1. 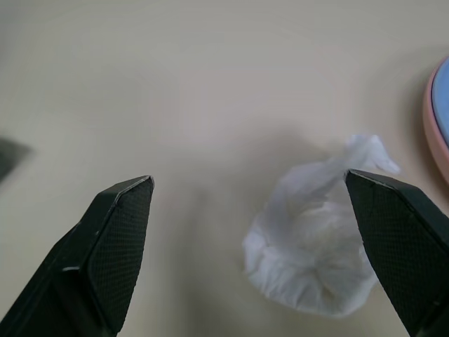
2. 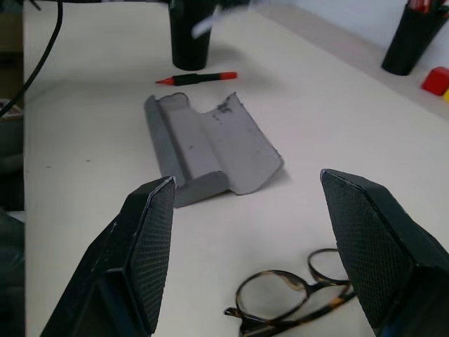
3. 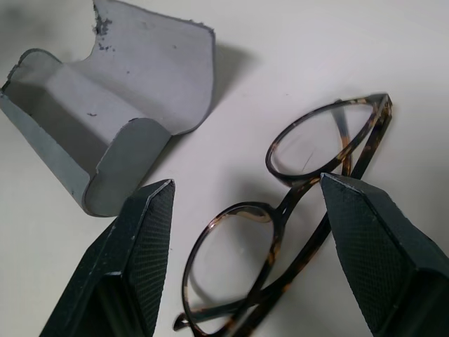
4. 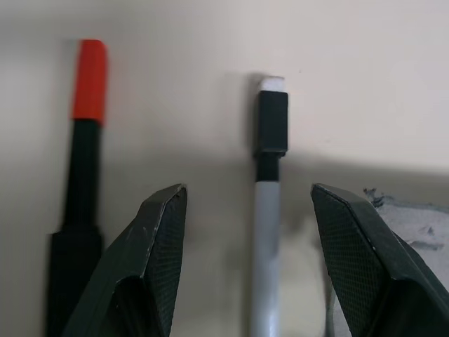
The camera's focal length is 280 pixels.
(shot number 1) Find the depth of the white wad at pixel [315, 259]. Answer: 12.4 centimetres
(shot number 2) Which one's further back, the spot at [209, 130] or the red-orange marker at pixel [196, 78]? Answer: the red-orange marker at pixel [196, 78]
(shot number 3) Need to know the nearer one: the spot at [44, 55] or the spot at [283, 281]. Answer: the spot at [283, 281]
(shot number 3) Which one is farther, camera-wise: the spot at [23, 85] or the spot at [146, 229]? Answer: the spot at [23, 85]
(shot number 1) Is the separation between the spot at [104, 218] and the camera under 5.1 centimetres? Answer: nope
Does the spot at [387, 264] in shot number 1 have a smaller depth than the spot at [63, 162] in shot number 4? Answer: yep
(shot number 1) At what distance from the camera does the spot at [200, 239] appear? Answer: 13.4 centimetres
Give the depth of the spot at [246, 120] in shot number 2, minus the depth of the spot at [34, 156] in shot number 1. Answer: 16.9 centimetres
